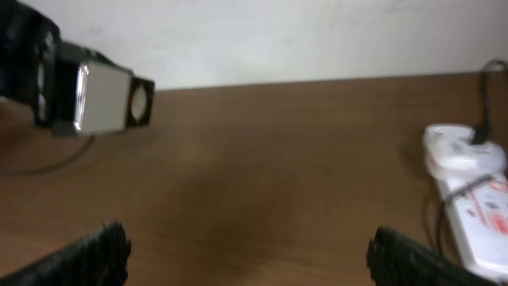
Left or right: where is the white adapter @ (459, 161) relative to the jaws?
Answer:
right
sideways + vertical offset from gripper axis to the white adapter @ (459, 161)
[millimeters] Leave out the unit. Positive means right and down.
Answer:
(238, 71)
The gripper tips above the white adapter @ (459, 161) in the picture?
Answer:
no
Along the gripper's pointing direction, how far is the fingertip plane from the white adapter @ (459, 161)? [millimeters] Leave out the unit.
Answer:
188
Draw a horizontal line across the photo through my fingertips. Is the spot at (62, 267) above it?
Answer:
no
